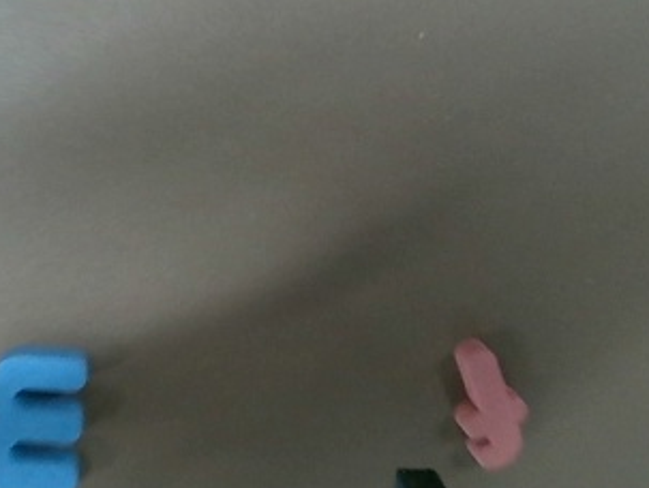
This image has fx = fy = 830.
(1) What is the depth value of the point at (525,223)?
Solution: 22.8 cm
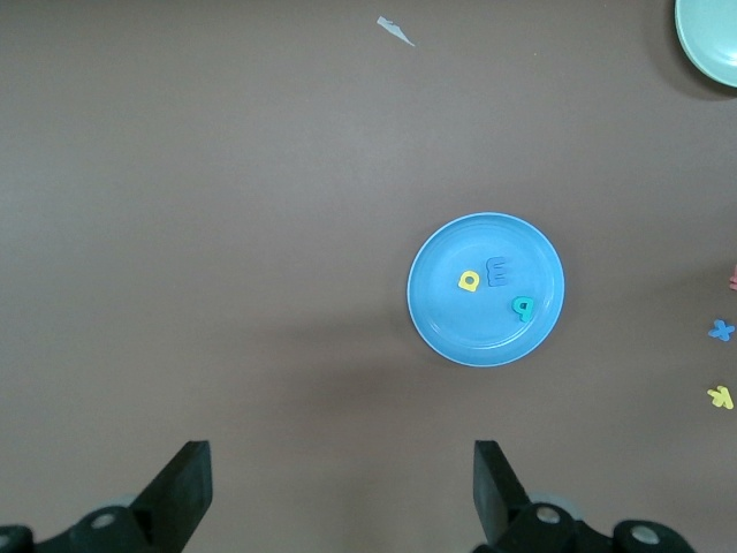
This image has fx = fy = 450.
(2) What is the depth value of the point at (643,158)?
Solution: 55.6 cm
